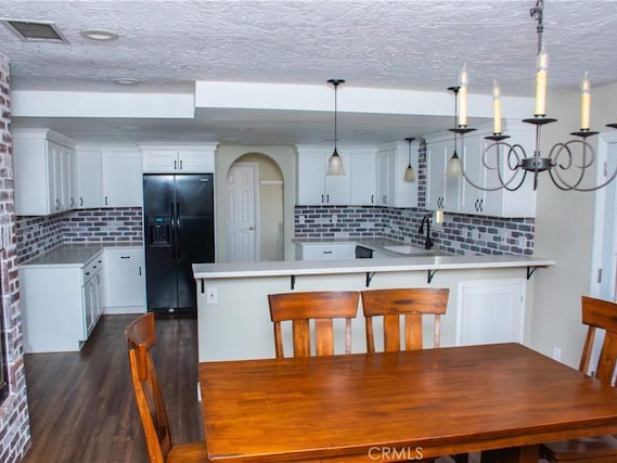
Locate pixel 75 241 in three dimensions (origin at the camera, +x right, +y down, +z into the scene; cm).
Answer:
(-304, 13, 647)

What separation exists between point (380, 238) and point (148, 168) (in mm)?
3281

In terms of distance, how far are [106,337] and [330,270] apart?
3.01m

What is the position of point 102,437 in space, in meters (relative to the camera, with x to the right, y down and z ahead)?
(-1.33, 1.33, 3.21)

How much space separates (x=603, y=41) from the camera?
2.50 meters

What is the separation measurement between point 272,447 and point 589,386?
4.68 feet

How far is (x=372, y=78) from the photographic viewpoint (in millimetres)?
3346

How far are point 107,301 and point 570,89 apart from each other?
5.52m

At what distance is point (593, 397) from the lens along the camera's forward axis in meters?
2.04

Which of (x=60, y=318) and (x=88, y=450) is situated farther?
(x=60, y=318)

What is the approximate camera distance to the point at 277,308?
2.62 meters

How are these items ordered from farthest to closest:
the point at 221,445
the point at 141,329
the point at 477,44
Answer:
the point at 477,44 > the point at 141,329 > the point at 221,445

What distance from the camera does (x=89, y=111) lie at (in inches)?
153

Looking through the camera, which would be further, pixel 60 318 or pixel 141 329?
pixel 60 318

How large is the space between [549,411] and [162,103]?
338cm

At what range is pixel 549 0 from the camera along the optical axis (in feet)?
6.45

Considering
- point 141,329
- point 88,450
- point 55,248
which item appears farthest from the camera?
point 55,248

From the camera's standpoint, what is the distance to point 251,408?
6.18 ft

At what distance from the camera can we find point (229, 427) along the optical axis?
5.70 feet

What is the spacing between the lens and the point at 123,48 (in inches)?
103

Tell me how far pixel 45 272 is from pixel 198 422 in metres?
2.45

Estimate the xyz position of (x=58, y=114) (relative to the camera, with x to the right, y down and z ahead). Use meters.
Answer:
(-1.95, -0.91, 3.87)

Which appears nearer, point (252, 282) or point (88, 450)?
point (88, 450)
